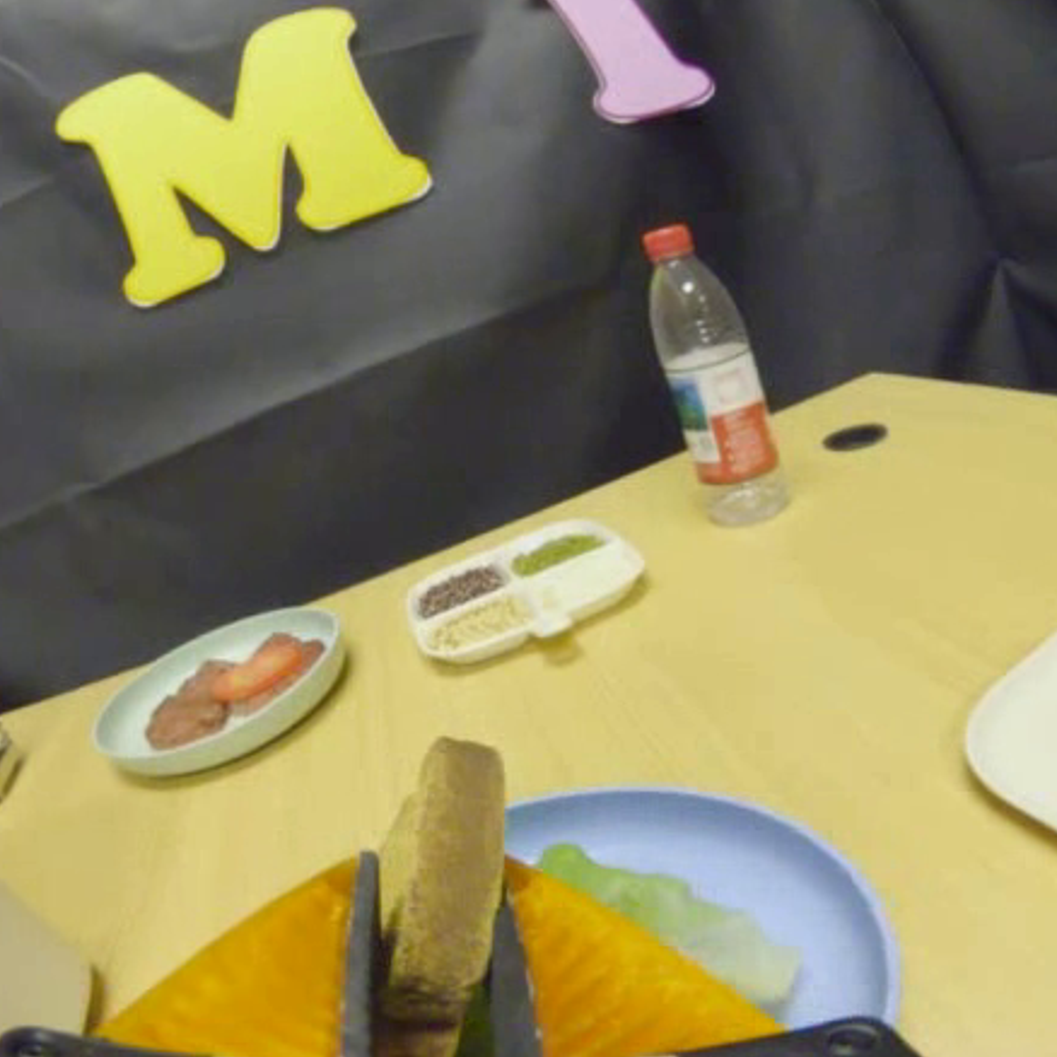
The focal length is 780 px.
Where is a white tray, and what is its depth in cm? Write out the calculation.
Pixel: (561, 594)
Opposite edges: (414, 635), (632, 548)
Size in pixels = √((632 - 414)² + (635 - 548)²) = 235 px
Physical size ≈ 17.0 cm
Depth = focal length · physical size / size in pixels = 780 · 17.0 / 235 = 56.4 cm
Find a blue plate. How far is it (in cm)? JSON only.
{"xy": [754, 860], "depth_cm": 21.6}
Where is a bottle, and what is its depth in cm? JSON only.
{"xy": [701, 336], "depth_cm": 49.8}
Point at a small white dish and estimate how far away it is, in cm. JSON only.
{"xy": [121, 727], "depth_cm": 53.2}
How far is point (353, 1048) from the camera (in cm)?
7.2
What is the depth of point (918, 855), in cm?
20.9
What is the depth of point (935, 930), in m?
0.173
